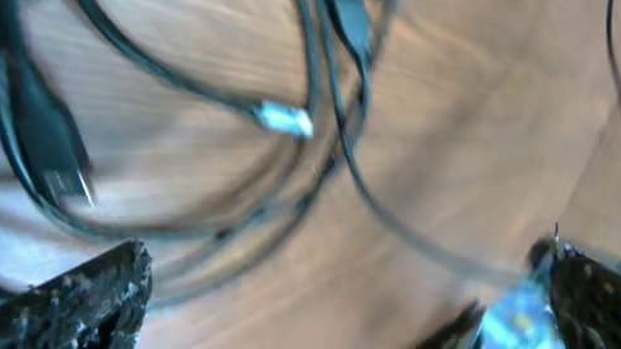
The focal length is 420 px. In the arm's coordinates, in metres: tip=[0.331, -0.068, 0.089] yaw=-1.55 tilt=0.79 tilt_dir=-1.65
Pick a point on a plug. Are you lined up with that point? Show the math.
Plug: at (50, 140)
Going straight down, the gripper lands at: (164, 113)
Error right in the image ≈ -0.037 m
Error up in the image ≈ 0.005 m, after correcting for the viewing angle (in raw pixels, the point is below the landing spot)
Image right, in the arm's axes = (cos(yaw), sin(yaw)) = (cos(-1.55), sin(-1.55)) = (0.021, -1.000)
Image up, in the arm's axes = (-sin(yaw), cos(yaw)) = (1.000, 0.021)
Move = error right × image right + error up × image up = -0.037 × (0.021, -1.000) + 0.005 × (1.000, 0.021) = (0.004, 0.037) m
New position = tip + move = (0.331, -0.068) + (0.004, 0.037) = (0.335, -0.031) m
Distance to move = √(0.004² + 0.037²) = 0.037 m
Lined up (within 0.02 m)? 0.037 ≥ 0.02, so no
